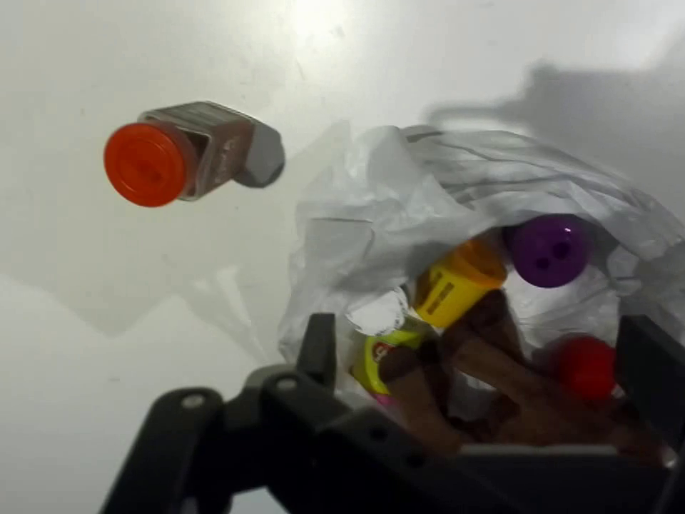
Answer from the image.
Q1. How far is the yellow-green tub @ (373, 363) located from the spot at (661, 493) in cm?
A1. 30.1 cm.

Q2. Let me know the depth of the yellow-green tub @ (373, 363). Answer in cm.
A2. 37.0 cm.

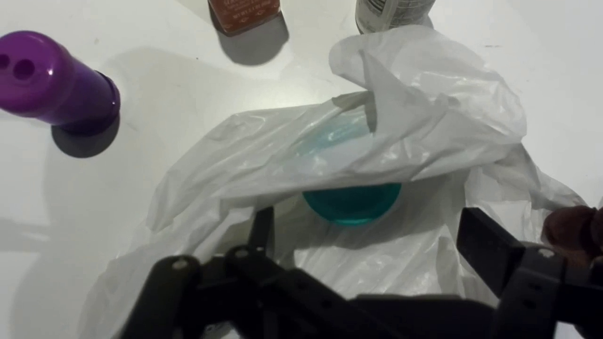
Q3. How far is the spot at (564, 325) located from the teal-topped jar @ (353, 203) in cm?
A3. 15.7 cm.

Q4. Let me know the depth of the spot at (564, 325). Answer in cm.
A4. 20.5 cm.

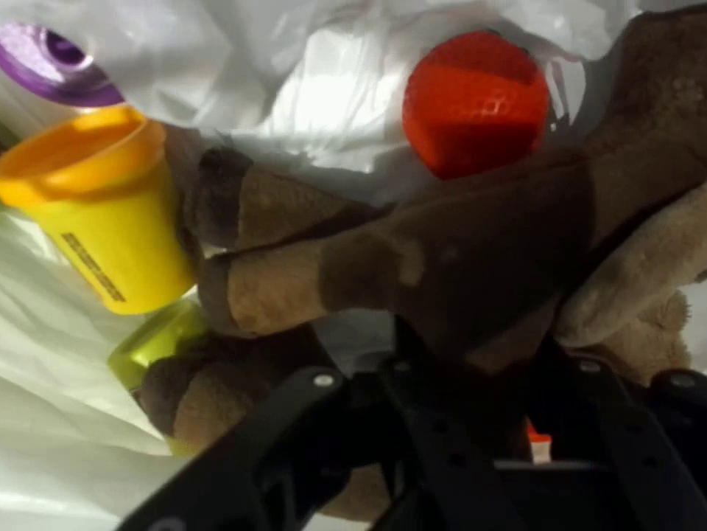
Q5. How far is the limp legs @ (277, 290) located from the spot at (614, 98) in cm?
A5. 11.2 cm.

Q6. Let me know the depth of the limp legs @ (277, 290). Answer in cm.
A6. 16.2 cm.

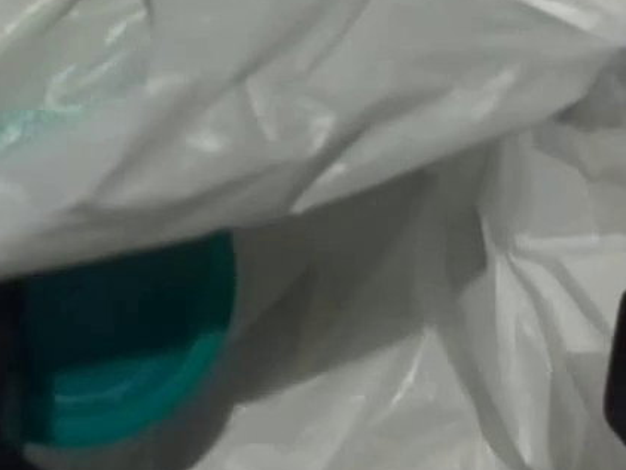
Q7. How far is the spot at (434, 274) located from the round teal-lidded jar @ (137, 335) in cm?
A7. 7.4 cm.

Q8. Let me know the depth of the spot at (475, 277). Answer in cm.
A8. 21.7 cm.

